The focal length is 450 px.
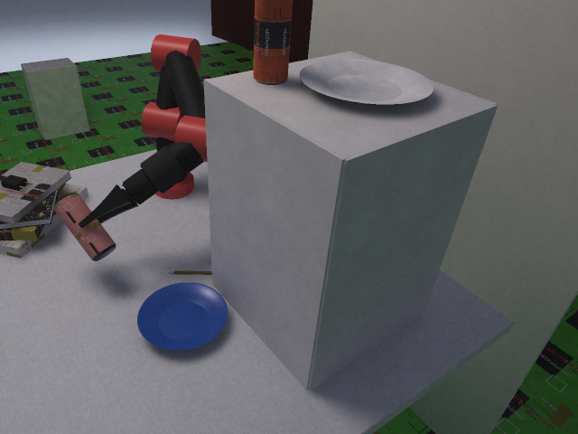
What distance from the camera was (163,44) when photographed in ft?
3.42

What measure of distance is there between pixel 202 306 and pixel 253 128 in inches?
16.17

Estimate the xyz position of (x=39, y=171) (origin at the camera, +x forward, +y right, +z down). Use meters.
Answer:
(1.076, -0.613, -0.112)

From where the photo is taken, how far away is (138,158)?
52.52 inches

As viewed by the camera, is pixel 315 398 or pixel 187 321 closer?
pixel 315 398

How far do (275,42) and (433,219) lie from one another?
14.19 inches

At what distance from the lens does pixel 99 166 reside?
1281mm

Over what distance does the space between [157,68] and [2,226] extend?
502 millimetres

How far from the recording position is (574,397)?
1828 mm

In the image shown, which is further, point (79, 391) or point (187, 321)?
point (187, 321)

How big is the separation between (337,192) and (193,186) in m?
0.76

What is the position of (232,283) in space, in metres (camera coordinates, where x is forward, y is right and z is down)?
(0.843, -0.106, 0.125)

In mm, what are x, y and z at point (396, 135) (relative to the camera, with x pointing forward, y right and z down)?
(557, 132, -100)

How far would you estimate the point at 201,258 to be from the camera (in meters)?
0.99

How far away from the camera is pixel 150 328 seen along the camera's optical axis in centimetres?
80.9

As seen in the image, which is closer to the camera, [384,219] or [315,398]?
[384,219]

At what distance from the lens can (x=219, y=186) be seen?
0.76 metres

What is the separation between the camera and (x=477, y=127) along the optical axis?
2.148ft

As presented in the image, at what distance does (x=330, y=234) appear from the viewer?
1.824 feet

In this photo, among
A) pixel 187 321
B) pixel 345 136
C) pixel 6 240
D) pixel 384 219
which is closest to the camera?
pixel 345 136

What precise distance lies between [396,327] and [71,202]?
65.7 cm

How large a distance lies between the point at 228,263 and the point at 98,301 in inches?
10.95

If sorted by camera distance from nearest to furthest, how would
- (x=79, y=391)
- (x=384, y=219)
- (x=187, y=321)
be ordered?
(x=384, y=219) < (x=79, y=391) < (x=187, y=321)
